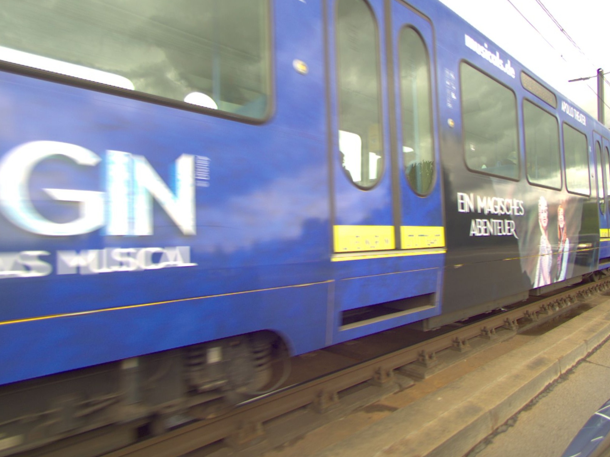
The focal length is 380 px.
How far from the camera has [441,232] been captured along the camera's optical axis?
11.0ft

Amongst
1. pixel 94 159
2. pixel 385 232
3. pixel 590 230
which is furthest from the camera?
pixel 590 230

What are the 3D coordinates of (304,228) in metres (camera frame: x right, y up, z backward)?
(0.00, 0.00, -2.38)

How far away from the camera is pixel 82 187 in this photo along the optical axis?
1594mm

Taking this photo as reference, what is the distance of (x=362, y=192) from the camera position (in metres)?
2.78

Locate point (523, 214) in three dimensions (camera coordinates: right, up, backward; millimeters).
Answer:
(2659, 166, -4695)

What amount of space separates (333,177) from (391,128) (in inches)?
27.4

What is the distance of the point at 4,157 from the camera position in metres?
1.41

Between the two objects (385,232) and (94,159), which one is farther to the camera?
(385,232)

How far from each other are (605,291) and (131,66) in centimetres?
1024

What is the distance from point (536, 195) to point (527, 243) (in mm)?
723

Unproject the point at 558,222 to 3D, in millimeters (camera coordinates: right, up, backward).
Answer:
(3688, 88, -5623)

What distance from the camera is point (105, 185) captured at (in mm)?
1619

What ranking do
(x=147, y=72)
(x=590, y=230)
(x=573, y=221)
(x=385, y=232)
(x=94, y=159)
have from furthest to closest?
(x=590, y=230) > (x=573, y=221) > (x=385, y=232) > (x=147, y=72) > (x=94, y=159)

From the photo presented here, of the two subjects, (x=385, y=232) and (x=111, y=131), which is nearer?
(x=111, y=131)

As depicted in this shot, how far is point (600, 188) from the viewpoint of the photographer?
290 inches

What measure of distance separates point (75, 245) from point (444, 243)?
9.28 feet

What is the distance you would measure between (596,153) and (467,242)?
218 inches

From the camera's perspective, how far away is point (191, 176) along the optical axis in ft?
6.18

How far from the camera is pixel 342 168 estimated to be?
2564 mm

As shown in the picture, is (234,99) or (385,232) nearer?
(234,99)

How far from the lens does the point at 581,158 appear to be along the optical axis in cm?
721

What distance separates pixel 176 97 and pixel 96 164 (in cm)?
48
